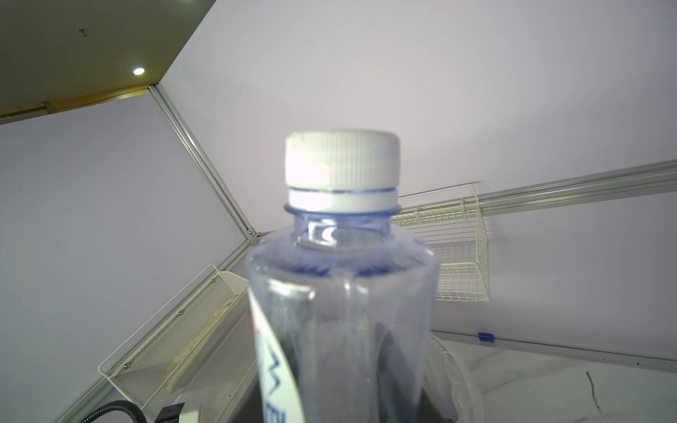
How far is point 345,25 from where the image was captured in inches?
16.39

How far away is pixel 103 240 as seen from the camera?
1.935ft

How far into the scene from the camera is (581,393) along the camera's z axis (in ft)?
1.541

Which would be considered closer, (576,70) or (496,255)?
(576,70)

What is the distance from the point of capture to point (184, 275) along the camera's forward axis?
2.358 feet

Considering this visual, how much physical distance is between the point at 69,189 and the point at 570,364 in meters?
1.185

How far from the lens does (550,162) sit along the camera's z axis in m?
0.386

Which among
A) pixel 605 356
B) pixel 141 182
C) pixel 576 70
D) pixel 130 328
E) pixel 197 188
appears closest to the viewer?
pixel 576 70

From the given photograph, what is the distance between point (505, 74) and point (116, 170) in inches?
34.91

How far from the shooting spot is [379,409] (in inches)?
2.23

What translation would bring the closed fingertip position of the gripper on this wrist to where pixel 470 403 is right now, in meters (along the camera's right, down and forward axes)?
(0.176, 0.189, 0.212)

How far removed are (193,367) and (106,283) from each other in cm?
28.7

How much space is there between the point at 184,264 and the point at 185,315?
0.135 m

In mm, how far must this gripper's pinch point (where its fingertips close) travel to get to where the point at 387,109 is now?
435

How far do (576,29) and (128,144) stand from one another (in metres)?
0.954

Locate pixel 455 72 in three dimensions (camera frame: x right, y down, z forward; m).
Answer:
(0.194, -0.199, 0.381)

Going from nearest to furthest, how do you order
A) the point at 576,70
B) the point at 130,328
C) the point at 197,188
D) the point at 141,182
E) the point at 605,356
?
the point at 576,70, the point at 605,356, the point at 130,328, the point at 141,182, the point at 197,188

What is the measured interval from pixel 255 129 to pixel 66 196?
45.5cm

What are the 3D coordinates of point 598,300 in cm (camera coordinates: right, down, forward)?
(51.8, 17.5, 46.5)

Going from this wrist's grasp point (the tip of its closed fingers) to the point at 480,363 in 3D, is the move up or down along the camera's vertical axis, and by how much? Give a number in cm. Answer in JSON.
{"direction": "down", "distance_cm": 31.7}

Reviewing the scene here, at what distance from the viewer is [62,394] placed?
0.502 m

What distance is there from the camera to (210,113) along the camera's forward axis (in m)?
0.679

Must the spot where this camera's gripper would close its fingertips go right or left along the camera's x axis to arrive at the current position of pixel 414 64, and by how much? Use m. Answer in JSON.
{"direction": "right", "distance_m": 0.135}

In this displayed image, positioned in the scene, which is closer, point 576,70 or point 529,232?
point 576,70

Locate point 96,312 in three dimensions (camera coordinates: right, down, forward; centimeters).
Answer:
(-56.1, 23.9, 56.0)

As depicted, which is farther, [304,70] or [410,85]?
[304,70]

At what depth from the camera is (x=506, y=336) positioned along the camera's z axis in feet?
2.000
